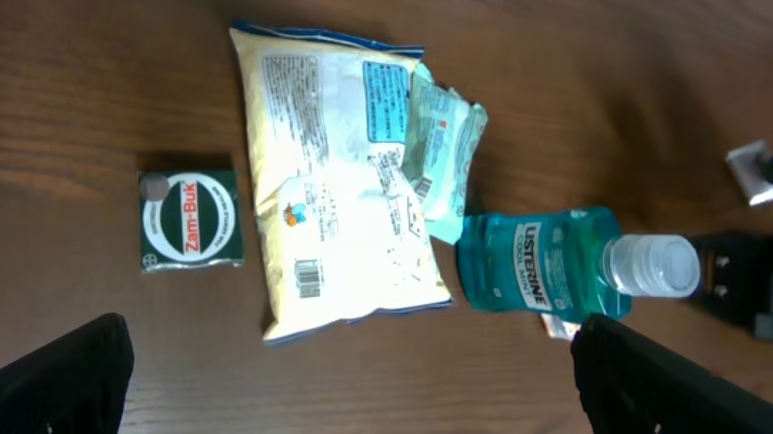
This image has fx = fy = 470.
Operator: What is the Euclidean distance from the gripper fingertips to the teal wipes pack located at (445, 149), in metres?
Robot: About 0.277 m.
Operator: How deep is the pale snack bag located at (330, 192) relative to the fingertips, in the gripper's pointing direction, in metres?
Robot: About 0.200 m.
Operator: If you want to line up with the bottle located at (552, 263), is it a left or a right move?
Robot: Right.
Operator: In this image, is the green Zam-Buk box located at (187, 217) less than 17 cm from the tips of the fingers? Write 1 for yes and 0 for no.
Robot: 0
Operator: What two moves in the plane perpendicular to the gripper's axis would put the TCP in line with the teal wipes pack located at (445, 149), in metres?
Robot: Right: 0.074 m, down: 0.065 m.
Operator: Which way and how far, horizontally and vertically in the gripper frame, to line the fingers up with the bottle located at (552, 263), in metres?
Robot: Right: 0.127 m, down: 0.102 m.
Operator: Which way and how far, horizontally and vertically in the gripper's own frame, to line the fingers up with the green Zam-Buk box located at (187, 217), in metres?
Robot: Left: 0.100 m, down: 0.078 m.
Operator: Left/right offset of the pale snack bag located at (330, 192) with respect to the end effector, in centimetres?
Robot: Left: 1.1 cm.
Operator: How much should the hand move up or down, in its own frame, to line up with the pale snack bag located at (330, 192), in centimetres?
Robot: Down: 7.1 cm.
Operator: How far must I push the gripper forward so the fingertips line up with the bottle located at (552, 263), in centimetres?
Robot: About 16.5 cm.
